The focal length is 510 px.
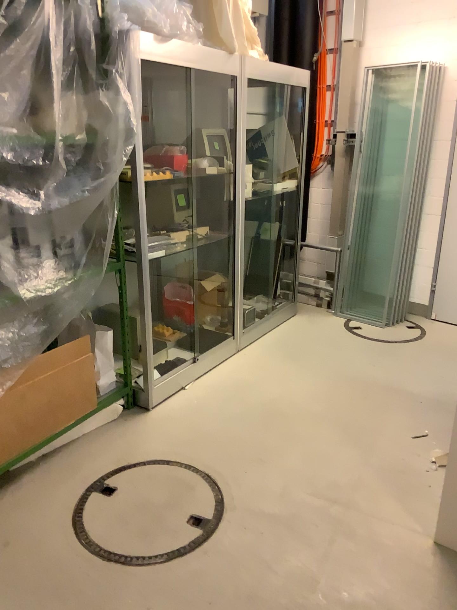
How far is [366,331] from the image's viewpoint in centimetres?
411

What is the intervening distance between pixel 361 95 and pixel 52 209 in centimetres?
322

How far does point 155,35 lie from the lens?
8.50 feet

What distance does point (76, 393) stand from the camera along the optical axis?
260 centimetres

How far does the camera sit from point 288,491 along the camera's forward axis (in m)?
2.30

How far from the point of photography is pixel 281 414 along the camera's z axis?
9.63 ft

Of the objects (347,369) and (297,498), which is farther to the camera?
(347,369)

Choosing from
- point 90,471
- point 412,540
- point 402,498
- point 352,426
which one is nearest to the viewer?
point 412,540

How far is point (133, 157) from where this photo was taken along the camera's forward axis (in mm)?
2631

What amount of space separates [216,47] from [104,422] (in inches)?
91.8

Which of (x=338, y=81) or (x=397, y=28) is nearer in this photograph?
(x=397, y=28)

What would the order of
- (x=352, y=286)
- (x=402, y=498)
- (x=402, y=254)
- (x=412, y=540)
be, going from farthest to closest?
1. (x=352, y=286)
2. (x=402, y=254)
3. (x=402, y=498)
4. (x=412, y=540)

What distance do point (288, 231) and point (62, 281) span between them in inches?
107

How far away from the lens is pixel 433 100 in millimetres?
3959

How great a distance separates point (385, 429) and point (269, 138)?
2.53m

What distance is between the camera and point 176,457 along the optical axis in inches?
100.0

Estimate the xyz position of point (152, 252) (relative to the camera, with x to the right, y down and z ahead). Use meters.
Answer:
(-0.44, -0.27, 2.97)

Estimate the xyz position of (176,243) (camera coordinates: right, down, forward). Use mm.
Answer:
(-318, -341, 3125)

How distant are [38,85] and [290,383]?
222 cm

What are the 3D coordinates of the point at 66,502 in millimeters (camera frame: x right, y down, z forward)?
(-709, 900, 2225)

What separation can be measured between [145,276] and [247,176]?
1.10m

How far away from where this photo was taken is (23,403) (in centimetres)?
232

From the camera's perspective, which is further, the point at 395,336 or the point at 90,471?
the point at 395,336
